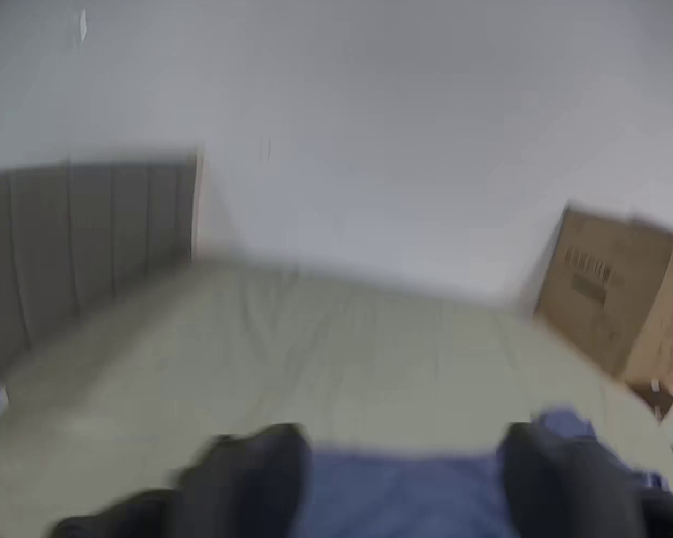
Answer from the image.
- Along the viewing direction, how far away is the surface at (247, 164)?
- 112 cm
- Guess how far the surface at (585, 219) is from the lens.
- 91 cm
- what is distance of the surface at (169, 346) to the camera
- 56 cm
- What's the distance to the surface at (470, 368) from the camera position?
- 64 cm
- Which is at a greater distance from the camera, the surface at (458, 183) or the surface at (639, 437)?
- the surface at (458, 183)
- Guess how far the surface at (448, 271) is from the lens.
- 117 cm
